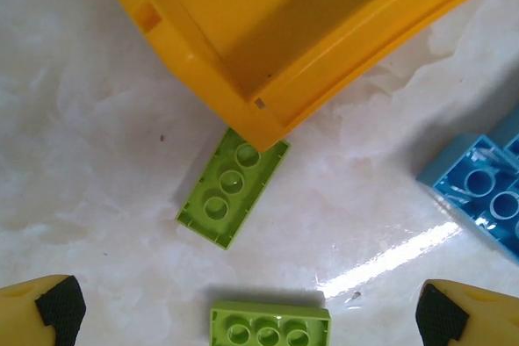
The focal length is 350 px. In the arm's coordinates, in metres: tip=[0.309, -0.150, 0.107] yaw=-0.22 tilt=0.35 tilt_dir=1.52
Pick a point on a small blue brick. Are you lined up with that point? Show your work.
Small blue brick: pixel (482, 181)
Going straight down, the gripper lands at: (258, 213)
Offset right in the image ≈ 0.103 m
Offset up in the image ≈ 0.022 m
Image right, in the arm's axes = (cos(yaw), sin(yaw)) = (cos(-0.22), sin(-0.22)) = (0.976, -0.218)
Image up, in the arm's axes = (-sin(yaw), cos(yaw)) = (0.218, 0.976)
Move = offset right × image right + offset up × image up = 0.103 × (0.976, -0.218) + 0.022 × (0.218, 0.976) = (0.105, -0.001) m
New position = tip + move = (0.309, -0.150) + (0.105, -0.001) = (0.414, -0.151) m
Length of the move = √(0.105² + (-0.001)²) = 0.105 m
Lined up (within 0.02 m)? 0.105 ≥ 0.02, so no
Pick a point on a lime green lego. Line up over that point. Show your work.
Lime green lego: pixel (238, 172)
Going straight down, the gripper lands at: (258, 213)
Offset right in the image ≈ -0.010 m
Offset up in the image ≈ 0.023 m
Image right, in the arm's axes = (cos(yaw), sin(yaw)) = (cos(-0.22), sin(-0.22)) = (0.976, -0.218)
Image up, in the arm's axes = (-sin(yaw), cos(yaw)) = (0.218, 0.976)
Move = offset right × image right + offset up × image up = -0.010 × (0.976, -0.218) + 0.023 × (0.218, 0.976) = (-0.005, 0.025) m
New position = tip + move = (0.309, -0.150) + (-0.005, 0.025) = (0.304, -0.125) m
Length of the move = √((-0.005)² + 0.025²) = 0.025 m
Lined up already (within 0.02 m)? 0.025 ≥ 0.02, so no
